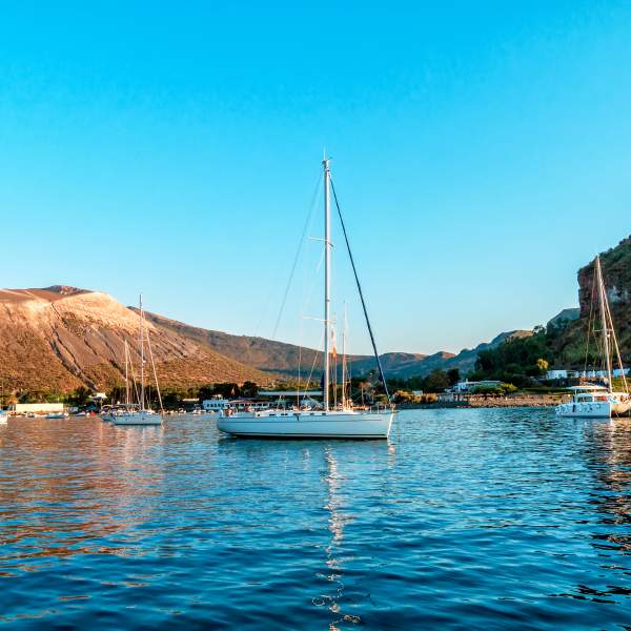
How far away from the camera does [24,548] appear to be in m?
17.7

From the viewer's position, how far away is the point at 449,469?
34781 millimetres

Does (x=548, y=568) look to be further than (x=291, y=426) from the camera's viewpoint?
No

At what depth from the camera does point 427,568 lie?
599 inches

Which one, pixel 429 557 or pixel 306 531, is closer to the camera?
pixel 429 557

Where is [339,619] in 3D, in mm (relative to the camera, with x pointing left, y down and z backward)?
(-442, 5688, -11758)

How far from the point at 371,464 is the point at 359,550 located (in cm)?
2088

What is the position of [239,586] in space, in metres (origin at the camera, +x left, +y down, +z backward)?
(1.70, 6.04, -14.03)

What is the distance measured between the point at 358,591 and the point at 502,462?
89.6 ft

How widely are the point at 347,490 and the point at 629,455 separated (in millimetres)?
21083

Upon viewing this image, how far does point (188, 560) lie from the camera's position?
16.2 meters

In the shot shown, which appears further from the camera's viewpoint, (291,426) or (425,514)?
(291,426)

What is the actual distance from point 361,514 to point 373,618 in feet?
33.4

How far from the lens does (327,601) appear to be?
42.3 ft

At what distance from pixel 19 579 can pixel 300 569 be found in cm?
656

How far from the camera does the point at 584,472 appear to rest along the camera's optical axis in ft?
106

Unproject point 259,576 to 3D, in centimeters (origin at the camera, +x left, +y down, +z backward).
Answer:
(131, 611, -1470)

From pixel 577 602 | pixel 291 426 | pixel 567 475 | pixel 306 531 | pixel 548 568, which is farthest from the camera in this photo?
pixel 291 426

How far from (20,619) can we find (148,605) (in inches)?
94.0

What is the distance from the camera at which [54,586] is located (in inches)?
562

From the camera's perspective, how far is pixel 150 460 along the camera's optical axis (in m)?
44.4

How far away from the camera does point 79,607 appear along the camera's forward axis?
12836 mm

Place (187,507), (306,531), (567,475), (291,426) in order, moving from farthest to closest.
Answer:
(291,426) → (567,475) → (187,507) → (306,531)
